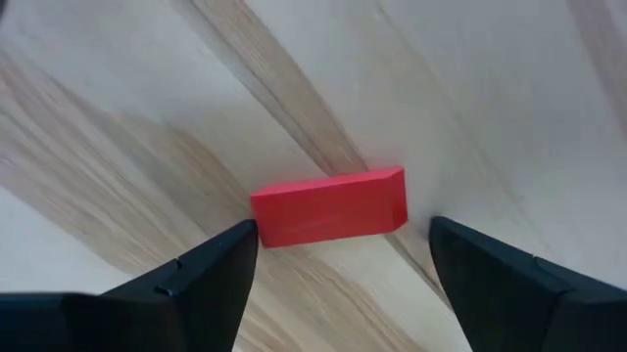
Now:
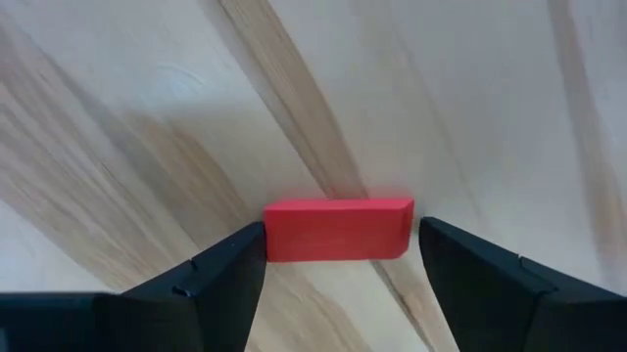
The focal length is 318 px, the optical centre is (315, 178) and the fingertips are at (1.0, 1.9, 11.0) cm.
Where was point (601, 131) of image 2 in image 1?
out of view
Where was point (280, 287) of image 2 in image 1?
[297, 270]
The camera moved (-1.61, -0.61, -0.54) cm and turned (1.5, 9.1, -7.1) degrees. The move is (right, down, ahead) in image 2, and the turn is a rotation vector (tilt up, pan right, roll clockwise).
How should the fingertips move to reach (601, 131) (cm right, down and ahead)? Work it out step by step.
In image 1: out of view, so can't triangulate
Estimated depth ~ 10.2 cm
Right of the camera = (x - centre x) * depth / focal length = (601 - 315) * 10.2 / 318 = 9.2 cm
Down from the camera = (y - centre y) * depth / focal length = (131 - 178) * 10.2 / 318 = -1.5 cm
From the fingertips = (right, down, depth) - fingertips = (9.2, -1.5, 10.2) - (1.0, 1.9, 11.0) = (8.2, -3.4, -0.8) cm
Between the fingers? no
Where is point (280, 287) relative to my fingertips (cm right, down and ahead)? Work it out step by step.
In image 1: (297, 270)
Lens distortion: small
With the camera's turn undone = (297, 270) rotated by (-1.5, -9.1, 7.1) degrees = (233, 275)
Parallax in x = 233 - 280 = -47 px
Pixels from centre = 233 - 315 = -82 px
Depth = (focal length * move right - pixels from centre * move ahead) / parallax = (318 * (-1.61) - (-82) * (-0.54)) / (-47) = (-511.98 - 44.28) / (-47) = -556.26 / (-47) = 11.8 cm
Right of the camera = (x - centre x) * depth / focal length = (280 - 315) * 11.8 / 318 = -1.3 cm
Down from the camera = (y - centre y) * depth / focal length = (287 - 178) * 11.8 / 318 = 4.0 cm
From the fingertips = (right, down, depth) - fingertips = (-1.3, 4.0, 11.8) - (1.0, 1.9, 11.0) = (-2.3, 2.1, 0.8) cm
Between the fingers? no
